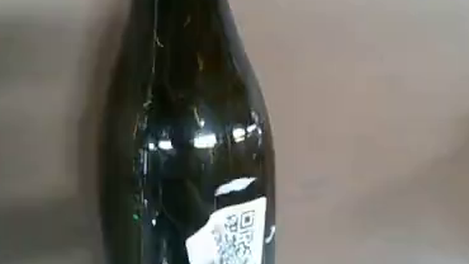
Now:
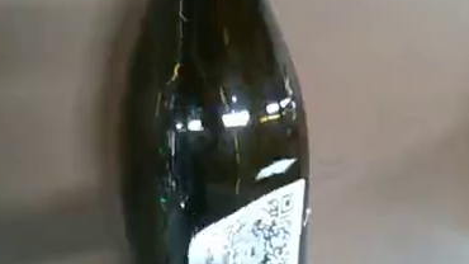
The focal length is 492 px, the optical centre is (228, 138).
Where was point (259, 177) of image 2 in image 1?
[218, 193]
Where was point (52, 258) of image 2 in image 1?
[36, 259]
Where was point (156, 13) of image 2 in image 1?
[132, 38]
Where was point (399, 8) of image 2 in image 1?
[380, 36]
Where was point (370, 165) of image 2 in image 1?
[352, 186]
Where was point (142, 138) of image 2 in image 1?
[116, 151]
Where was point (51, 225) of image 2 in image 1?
[36, 228]
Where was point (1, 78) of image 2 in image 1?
out of view
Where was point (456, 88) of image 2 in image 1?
[441, 114]
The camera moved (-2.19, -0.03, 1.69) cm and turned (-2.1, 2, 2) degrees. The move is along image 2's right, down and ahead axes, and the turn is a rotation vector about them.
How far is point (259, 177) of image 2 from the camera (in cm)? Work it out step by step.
Same point in image 1: (218, 193)
Lens distortion: small
Without the rotation = (218, 193) rotated by (2.1, -2, -2) degrees = (202, 175)
Parallax in x = 202 − 259 = -57 px
Pixels from centre = 202 − 228 = -26 px
Depth = (focal length × move right − pixels from centre × move ahead) ÷ parallax = (492 × (-2.19) − (-26) × 1.69) ÷ (-57) = (-1077.48 − (-43.94)) ÷ (-57) = -1033.54 ÷ (-57) = 18.1 cm
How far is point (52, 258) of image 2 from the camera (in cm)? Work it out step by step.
Same point in image 1: (36, 259)
Lens distortion: small
Without the rotation = (36, 259) rotated by (2.1, -2, -2) degrees = (22, 249)
Parallax in x = 22 − 52 = -30 px
Pixels from centre = 22 − 228 = -206 px
Depth = (focal length × move right − pixels from centre × move ahead) ÷ parallax = (492 × (-2.19) − (-206) × 1.69) ÷ (-30) = (-1077.48 − (-348.14)) ÷ (-30) = -729.34 ÷ (-30) = 24.3 cm
